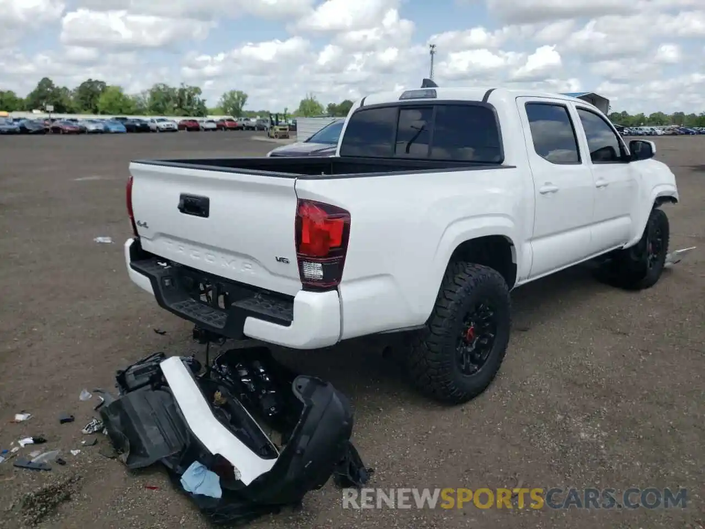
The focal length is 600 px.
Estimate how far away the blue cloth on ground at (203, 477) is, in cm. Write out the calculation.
Edges: (184, 472), (221, 495)
Actual size ≈ 21.4 cm
Size in pixels = √((221 − 184)² + (495 − 472)²) = 44 px
Distance = focal length × actual size / size in pixels = 600 × 21.4 / 44 = 291.8 cm
